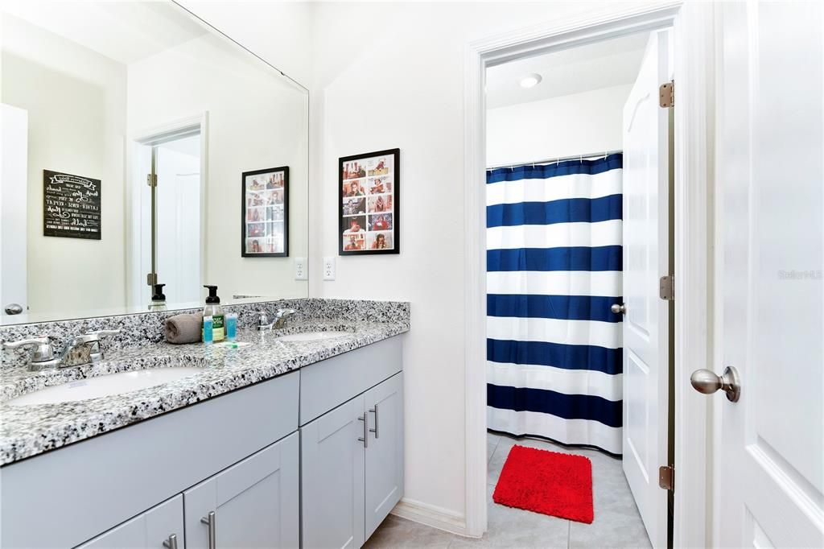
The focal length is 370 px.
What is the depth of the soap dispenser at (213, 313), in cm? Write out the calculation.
Edge pixels: (210, 284), (216, 342)
Actual span: about 20.5 cm
Span in the image = sqrt((216 - 210)^2 + (342 - 284)^2) = 58 px
Distance = focal length * actual span / span in the image = 370 * 20.5 / 58 = 130.8 cm
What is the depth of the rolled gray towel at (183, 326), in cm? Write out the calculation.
Edge pixels: (163, 328), (202, 328)
Actual span: about 12.9 cm
Span in the image = 202 - 163 = 39 px
Distance = focal length * actual span / span in the image = 370 * 12.9 / 39 = 122.4 cm
